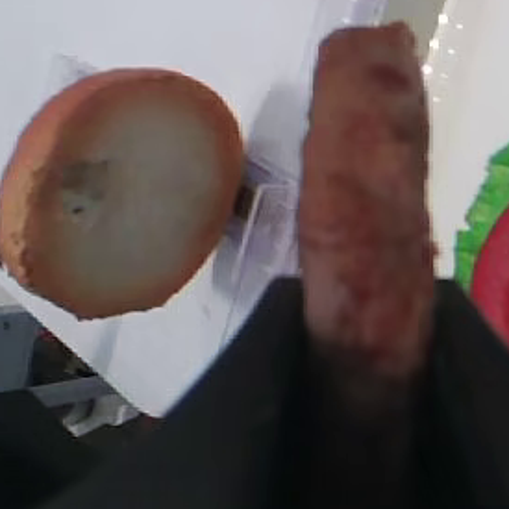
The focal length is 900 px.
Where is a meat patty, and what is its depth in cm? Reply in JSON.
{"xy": [365, 235], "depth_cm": 10.1}
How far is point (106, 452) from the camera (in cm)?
44.2
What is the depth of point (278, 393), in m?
0.087
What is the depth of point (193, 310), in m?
0.386
